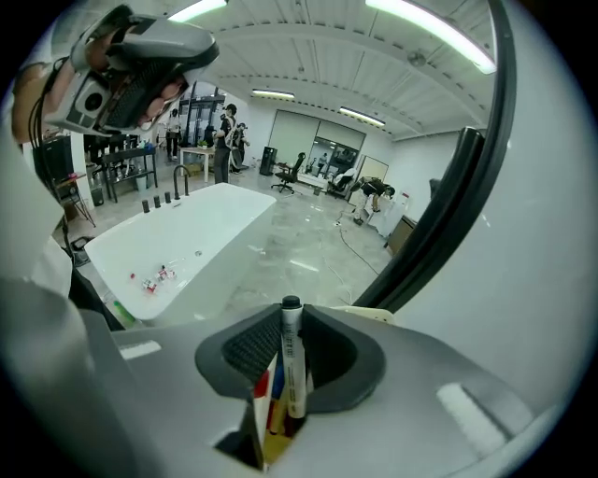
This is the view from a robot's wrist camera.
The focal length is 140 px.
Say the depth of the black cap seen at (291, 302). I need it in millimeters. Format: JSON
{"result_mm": 103}
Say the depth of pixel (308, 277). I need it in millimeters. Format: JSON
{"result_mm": 1529}
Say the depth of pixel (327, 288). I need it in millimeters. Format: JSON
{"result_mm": 1459}
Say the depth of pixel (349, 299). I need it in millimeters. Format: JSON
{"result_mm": 1409}
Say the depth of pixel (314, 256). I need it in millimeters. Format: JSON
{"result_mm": 1868}
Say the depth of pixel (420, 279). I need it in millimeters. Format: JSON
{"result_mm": 93}
